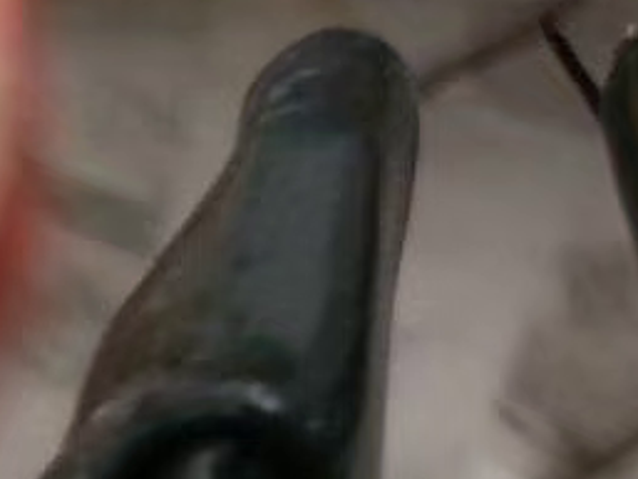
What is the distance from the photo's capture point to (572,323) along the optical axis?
35.88 inches

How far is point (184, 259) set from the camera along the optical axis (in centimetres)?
7.6

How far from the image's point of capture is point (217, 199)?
7.6cm

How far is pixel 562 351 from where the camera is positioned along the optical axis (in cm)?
89.2
